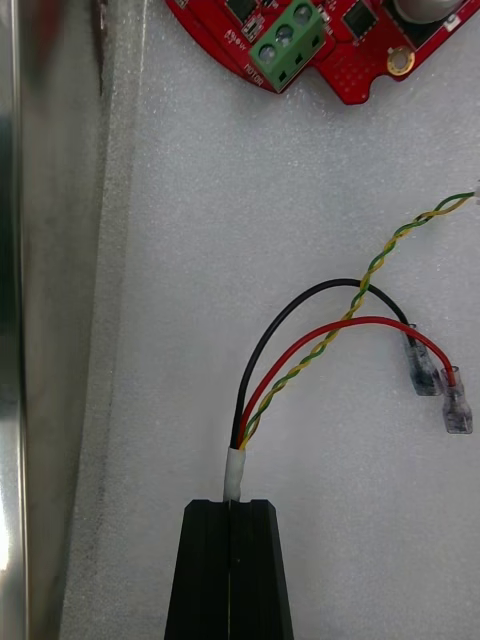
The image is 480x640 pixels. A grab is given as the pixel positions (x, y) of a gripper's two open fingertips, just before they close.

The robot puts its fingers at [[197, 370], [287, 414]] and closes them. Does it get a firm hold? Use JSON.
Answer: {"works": true}

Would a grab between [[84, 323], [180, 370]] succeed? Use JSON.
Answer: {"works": false, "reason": "misses"}

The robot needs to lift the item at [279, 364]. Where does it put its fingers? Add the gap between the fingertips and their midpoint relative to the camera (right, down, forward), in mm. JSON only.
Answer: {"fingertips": [[167, 361], [331, 403]], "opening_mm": 52, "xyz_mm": [6, 19, 121]}

